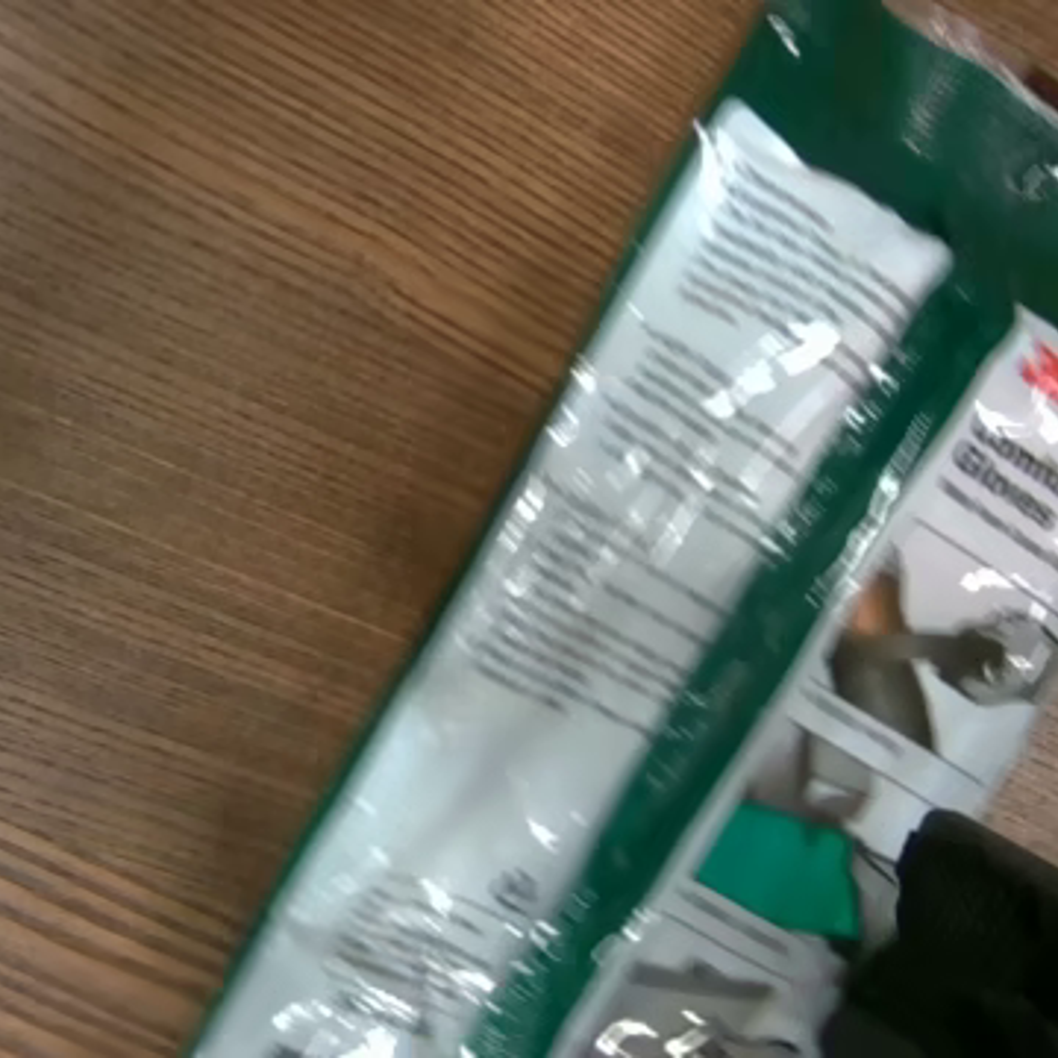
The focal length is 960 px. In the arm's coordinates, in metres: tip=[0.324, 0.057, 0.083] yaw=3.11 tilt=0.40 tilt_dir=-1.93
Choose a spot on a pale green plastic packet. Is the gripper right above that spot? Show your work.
Pale green plastic packet: pixel (903, 377)
Going straight down, the gripper lands at: (344, 661)
Gap right in the image ≈ 0.109 m
Gap up in the image ≈ 0.058 m
Image right, in the arm's axes = (cos(yaw), sin(yaw)) = (cos(3.11), sin(3.11)) = (-1.000, 0.032)
Image up, in the arm's axes = (-sin(yaw), cos(yaw)) = (-0.032, -1.000)
Move = gap right × image right + gap up × image up = 0.109 × (-1.000, 0.032) + 0.058 × (-0.032, -1.000) = (-0.111, -0.055) m
Goal = tip + move = (0.324, 0.057) + (-0.111, -0.055) = (0.213, 0.002) m
Distance to move = √((-0.111)² + (-0.055)²) = 0.124 m
Lined up (within 0.02 m)? 0.124 ≥ 0.02, so no
